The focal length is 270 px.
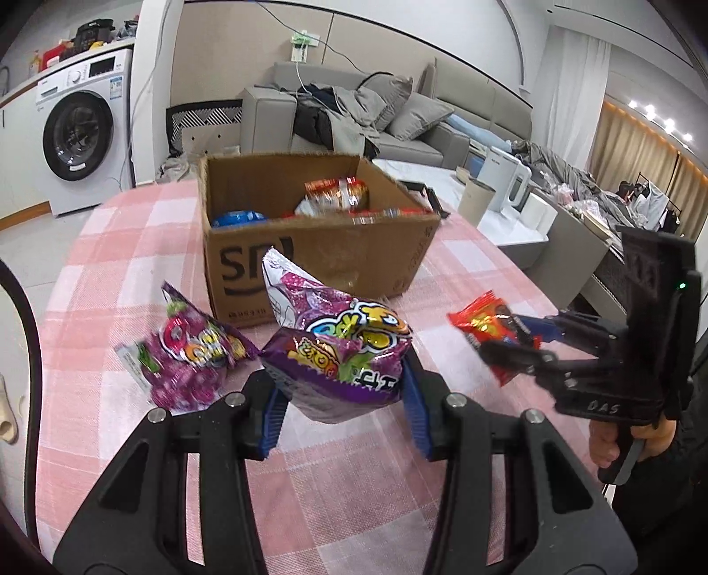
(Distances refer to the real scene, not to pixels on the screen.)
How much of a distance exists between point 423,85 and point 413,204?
9.575ft

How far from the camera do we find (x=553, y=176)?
6.983 ft

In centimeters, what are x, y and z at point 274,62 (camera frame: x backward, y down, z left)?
(-174.4, -184.9, 62.5)

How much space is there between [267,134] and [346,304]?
1597 mm

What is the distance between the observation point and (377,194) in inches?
15.58

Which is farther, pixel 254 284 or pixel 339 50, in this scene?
pixel 339 50

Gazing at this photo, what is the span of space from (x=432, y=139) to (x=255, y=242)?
2369 millimetres

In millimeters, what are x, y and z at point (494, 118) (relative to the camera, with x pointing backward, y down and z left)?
(-2836, -2159, -2004)

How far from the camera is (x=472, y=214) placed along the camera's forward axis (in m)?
0.850

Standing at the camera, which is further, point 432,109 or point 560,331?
point 432,109

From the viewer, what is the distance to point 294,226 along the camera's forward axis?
227mm

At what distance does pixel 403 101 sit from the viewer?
1825 mm

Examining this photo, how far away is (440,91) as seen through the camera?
2328mm

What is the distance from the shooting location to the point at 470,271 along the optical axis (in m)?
0.485

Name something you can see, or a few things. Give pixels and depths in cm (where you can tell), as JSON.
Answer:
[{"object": "open cardboard box", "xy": [354, 261], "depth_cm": 29.1}, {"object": "red cookie packet", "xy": [479, 319]}, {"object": "purple candy bag", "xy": [345, 349], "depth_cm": 9.2}]

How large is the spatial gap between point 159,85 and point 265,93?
800 millimetres

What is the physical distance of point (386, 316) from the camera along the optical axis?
0.105 metres

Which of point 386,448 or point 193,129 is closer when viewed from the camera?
point 386,448
